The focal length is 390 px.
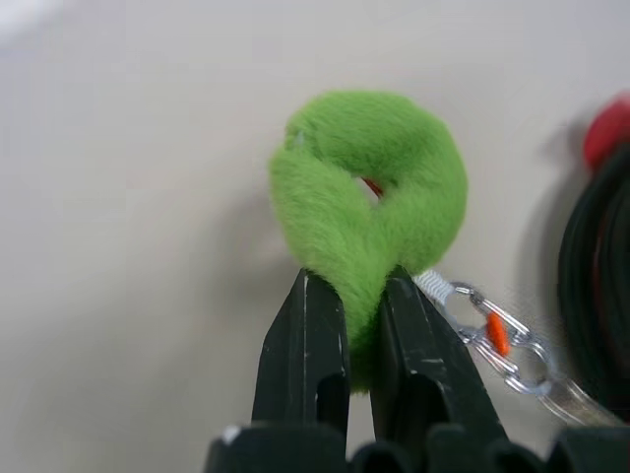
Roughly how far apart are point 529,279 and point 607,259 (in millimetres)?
22

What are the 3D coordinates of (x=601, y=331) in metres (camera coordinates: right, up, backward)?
(0.083, -0.027, -0.111)

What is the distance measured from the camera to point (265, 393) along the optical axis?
0.201 ft

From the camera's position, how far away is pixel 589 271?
4.65 inches

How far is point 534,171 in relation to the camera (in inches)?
5.68

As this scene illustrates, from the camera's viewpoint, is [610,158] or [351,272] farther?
[610,158]

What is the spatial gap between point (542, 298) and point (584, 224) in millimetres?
27

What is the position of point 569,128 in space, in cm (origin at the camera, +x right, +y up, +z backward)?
(9.8, 4.3, -14.9)

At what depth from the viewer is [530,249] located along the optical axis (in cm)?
13.3

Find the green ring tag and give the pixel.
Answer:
(369, 187)

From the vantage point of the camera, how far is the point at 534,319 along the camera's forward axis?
12.2cm

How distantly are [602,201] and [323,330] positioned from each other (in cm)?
11.0

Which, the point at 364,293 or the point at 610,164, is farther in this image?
the point at 610,164

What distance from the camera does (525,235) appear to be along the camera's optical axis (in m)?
0.135

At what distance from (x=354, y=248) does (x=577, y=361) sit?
8.4 cm

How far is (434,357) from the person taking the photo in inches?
2.53

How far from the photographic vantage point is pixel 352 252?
0.079 meters

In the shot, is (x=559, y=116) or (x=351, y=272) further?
(x=559, y=116)
